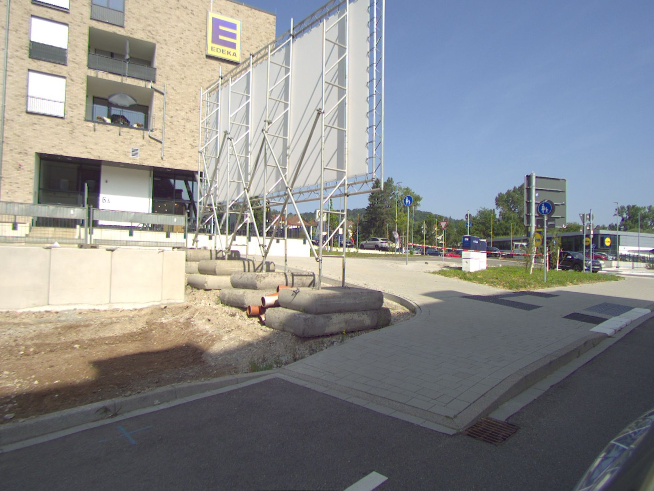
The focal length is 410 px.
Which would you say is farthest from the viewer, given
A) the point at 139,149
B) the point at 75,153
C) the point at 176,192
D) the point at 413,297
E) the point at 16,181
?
the point at 176,192

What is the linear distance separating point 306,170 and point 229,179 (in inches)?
84.9

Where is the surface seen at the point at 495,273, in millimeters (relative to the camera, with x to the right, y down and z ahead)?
(5879, 943, 14755)

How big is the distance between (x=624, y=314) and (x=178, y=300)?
932cm

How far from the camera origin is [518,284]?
41.1ft

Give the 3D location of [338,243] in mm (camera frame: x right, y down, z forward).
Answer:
(1085, -228, 39535)

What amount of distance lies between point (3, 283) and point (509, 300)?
9.92 meters

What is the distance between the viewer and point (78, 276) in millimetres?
6958

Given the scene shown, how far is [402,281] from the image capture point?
11.1 metres

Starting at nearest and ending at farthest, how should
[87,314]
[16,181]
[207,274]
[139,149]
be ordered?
[87,314], [207,274], [16,181], [139,149]

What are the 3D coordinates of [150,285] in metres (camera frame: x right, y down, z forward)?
(-3.53, 0.78, 7.86)

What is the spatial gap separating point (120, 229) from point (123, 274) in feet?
52.4

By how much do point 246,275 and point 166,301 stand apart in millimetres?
1893

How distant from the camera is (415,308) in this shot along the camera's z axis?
8.54m

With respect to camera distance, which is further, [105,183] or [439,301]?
[105,183]

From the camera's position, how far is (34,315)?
6.25m

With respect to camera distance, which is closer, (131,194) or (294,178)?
(294,178)

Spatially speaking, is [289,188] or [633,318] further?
[633,318]

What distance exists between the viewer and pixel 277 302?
6.88 metres

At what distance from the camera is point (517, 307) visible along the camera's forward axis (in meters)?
8.71

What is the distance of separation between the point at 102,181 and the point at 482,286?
24.3m

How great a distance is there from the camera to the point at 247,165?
31.3ft

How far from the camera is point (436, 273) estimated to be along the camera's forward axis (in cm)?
1330
